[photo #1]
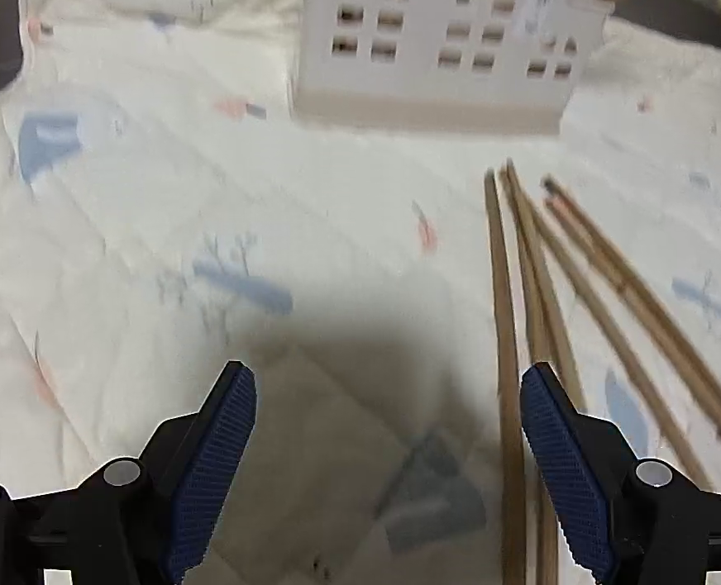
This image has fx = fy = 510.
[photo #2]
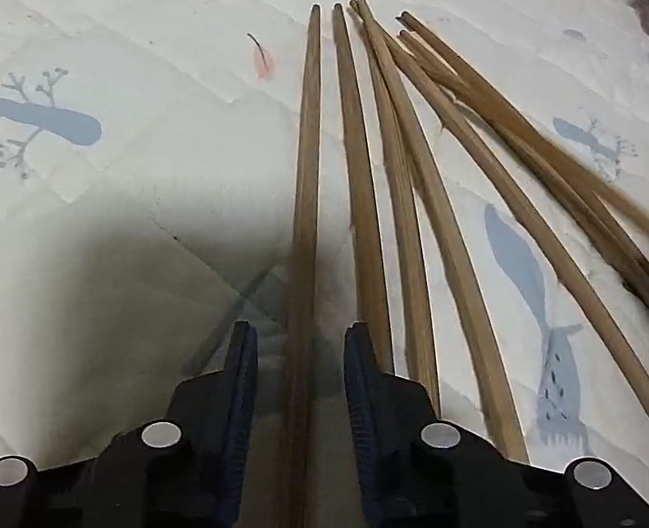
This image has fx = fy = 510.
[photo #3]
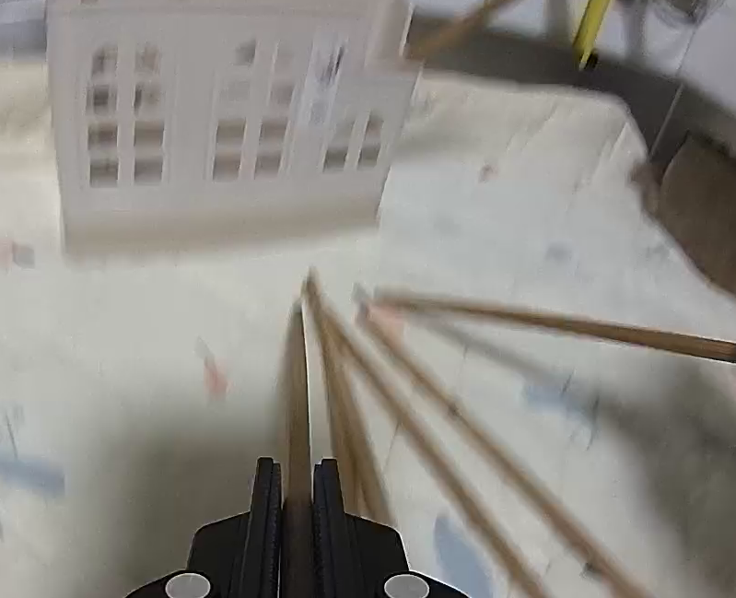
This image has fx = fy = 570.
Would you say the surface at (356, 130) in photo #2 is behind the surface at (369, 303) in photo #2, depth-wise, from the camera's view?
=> yes
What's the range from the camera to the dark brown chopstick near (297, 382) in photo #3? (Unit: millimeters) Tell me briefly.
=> 246 millimeters from the camera.
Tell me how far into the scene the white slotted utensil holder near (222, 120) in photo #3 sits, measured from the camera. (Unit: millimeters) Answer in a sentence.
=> The depth is 254 millimeters.
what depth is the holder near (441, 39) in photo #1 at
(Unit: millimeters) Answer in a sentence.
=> I'd estimate 256 millimeters.
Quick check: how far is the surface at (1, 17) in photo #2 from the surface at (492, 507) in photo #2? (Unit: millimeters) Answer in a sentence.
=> I get 257 millimeters.
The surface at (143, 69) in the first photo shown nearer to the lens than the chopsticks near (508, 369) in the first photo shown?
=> no
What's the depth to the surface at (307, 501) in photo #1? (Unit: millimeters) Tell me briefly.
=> Estimated at 163 millimeters.
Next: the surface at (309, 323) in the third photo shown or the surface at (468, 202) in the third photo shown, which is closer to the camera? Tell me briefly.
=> The surface at (309, 323) in the third photo shown.
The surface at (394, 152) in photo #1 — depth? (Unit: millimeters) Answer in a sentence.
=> That's 290 millimeters.
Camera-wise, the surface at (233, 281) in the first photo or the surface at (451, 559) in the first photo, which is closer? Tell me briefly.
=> the surface at (451, 559) in the first photo
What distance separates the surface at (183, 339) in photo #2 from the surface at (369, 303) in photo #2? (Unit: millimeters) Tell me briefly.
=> Around 55 millimeters, point to point.
